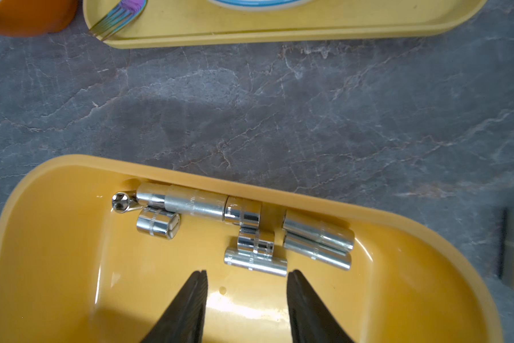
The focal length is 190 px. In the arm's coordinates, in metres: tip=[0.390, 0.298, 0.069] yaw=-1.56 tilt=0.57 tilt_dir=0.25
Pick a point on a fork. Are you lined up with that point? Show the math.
Fork: at (119, 12)
Where the gripper would land: (256, 252)
Offset right in the picture ~ -0.121 m
Offset up in the picture ~ 0.185 m
Picture right, in the arm's axes = (cos(yaw), sin(yaw)) = (cos(-1.56), sin(-1.56)) = (0.011, -1.000)
Picture up, in the arm's axes = (-sin(yaw), cos(yaw)) = (1.000, 0.011)
Move = offset right * picture right + offset up * picture up = -0.121 * (0.011, -1.000) + 0.185 * (1.000, 0.011) = (0.184, 0.123) m
New position = tip + move = (0.390, 0.298) + (0.184, 0.123) = (0.574, 0.421) m
Length of the move = sqrt(0.184**2 + 0.123**2) = 0.221 m
Lined up (within 0.02 m)? 0.221 >= 0.02, so no
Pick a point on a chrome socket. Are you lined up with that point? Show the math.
Chrome socket: at (298, 244)
Where the gripper would land: (256, 252)
Offset right in the picture ~ 0.030 m
Offset up in the picture ~ 0.006 m
Picture right, in the arm's axes = (cos(yaw), sin(yaw)) = (cos(-1.56), sin(-1.56)) = (0.011, -1.000)
Picture up, in the arm's axes = (-sin(yaw), cos(yaw)) = (1.000, 0.011)
Move = offset right * picture right + offset up * picture up = 0.030 * (0.011, -1.000) + 0.006 * (1.000, 0.011) = (0.006, -0.030) m
New position = tip + move = (0.390, 0.298) + (0.006, -0.030) = (0.396, 0.268) m
Length of the move = sqrt(0.006**2 + (-0.030)**2) = 0.031 m
Lined up (within 0.02 m)? 0.031 >= 0.02, so no
